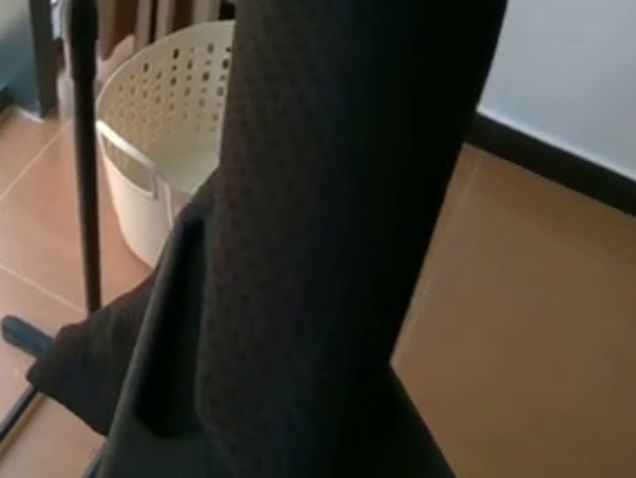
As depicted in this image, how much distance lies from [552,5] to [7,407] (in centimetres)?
118.6

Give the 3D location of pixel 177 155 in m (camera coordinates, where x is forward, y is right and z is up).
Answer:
(1.409, -0.280, 0.165)

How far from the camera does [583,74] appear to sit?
1.472 m

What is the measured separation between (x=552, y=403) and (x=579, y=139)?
54.6 cm

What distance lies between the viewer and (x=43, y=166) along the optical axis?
55.62 inches

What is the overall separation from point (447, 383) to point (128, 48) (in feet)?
3.188

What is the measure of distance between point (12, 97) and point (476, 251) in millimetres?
1018

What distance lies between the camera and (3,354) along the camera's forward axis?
1.178 metres

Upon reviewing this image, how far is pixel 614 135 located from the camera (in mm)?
1537

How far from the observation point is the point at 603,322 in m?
1.486

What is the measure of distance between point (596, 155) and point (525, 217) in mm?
183

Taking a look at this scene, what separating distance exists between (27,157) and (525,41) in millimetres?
1002

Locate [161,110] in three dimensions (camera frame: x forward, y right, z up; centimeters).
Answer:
(133.6, -29.5, 24.2)

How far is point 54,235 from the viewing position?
4.368 ft

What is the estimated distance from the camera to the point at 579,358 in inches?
56.23

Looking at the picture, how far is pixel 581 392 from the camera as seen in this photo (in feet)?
4.547

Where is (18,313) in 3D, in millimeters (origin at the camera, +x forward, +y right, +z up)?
(1224, -534, -134)

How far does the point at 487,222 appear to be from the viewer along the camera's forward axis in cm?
157.0
